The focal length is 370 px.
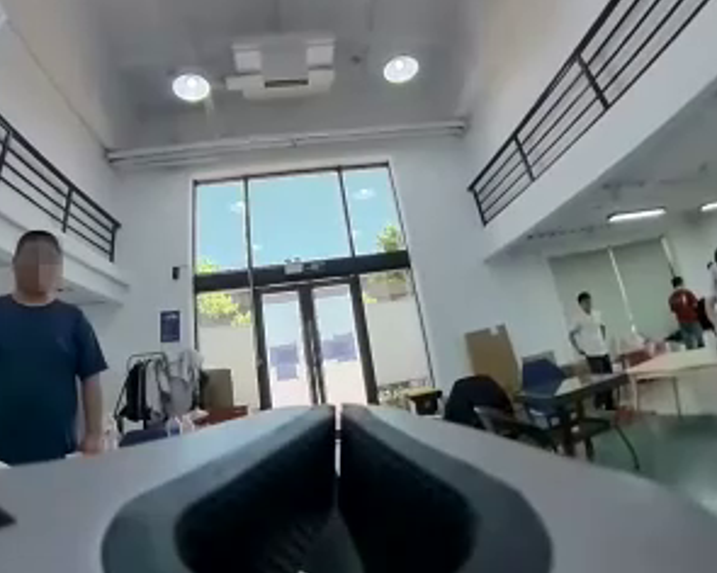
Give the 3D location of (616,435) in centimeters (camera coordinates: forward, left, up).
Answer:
(301.7, -238.9, -145.9)

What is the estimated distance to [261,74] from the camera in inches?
174.73

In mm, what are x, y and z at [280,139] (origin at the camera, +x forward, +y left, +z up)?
(5426, 1239, 2331)

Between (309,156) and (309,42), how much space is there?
2003mm

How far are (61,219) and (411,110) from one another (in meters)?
5.792

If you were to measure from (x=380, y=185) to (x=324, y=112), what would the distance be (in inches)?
63.85

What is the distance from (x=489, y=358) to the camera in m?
5.290

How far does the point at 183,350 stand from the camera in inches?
187.53

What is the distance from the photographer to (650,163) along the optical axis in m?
3.495

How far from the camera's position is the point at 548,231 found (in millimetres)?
5539

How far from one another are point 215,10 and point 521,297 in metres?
6.418

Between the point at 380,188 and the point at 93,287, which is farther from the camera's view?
the point at 380,188

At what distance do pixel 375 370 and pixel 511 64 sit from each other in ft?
15.808

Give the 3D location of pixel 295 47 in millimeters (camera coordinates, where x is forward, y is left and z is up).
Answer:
(4194, 831, 3186)

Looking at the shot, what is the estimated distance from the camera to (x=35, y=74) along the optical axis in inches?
120.24

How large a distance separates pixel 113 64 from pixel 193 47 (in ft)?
4.722

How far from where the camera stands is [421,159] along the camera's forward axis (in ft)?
19.901

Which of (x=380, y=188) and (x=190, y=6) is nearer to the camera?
(x=190, y=6)

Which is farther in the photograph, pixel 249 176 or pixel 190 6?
pixel 249 176

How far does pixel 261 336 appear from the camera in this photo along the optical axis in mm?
5440

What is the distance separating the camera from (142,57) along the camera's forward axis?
442.0cm
